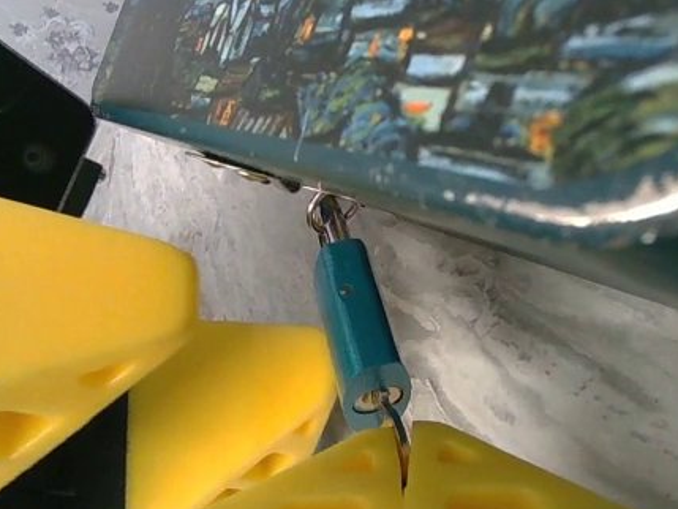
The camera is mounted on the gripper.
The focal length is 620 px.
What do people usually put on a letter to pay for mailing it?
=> A postage stamp
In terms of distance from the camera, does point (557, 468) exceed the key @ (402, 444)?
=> yes
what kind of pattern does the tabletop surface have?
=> It has a grey, marble-like pattern with darker streaks.
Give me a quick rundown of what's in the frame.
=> Yellow gripper fingers are at the bottom and left, with a thin metal piece between two of the tips that reaches into the end of a teal lock. The lock hangs from the side of a box with a colorful painted picture on it. It all sits over a grey marbled surface, with a black object off to the left.
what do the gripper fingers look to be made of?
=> They look like molded yellow plastic or rubber.
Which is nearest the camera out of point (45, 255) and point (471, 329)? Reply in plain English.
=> From the camera's viewpoint, the closer of point (45, 255) and point (471, 329) is point (45, 255).
